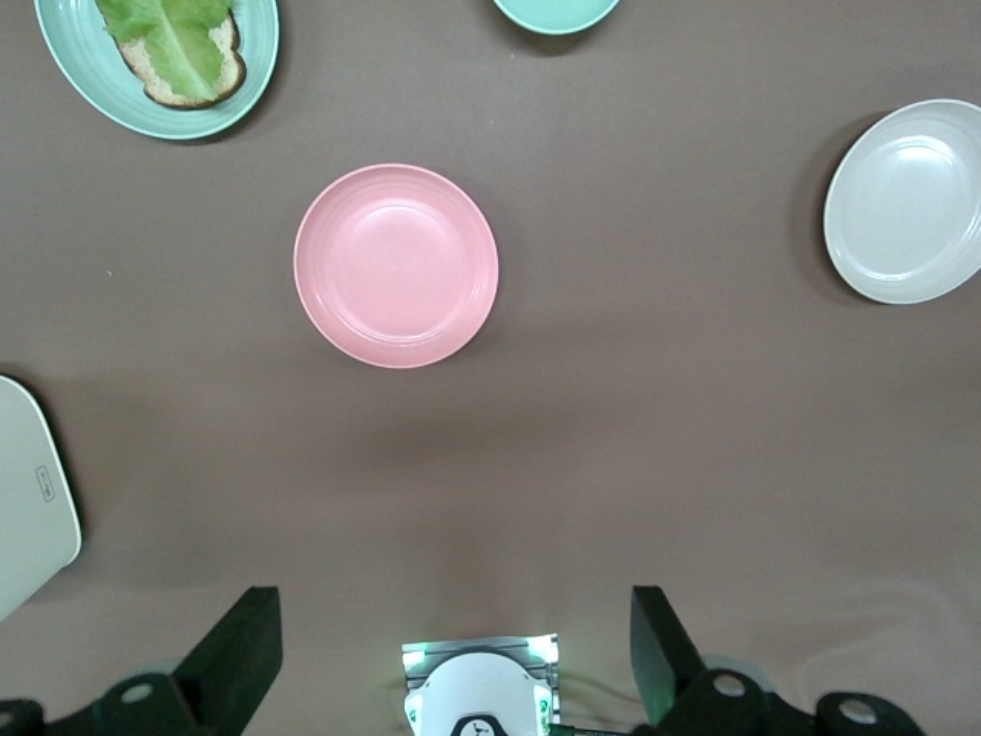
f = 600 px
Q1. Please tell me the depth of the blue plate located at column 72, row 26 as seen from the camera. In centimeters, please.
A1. 51.4 centimeters

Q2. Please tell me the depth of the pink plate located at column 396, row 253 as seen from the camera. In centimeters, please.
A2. 59.7 centimeters

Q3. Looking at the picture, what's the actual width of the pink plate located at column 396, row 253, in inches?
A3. 7.7 inches

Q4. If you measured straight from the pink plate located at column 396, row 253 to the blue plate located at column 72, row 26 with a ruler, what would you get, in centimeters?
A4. 33.4 centimeters

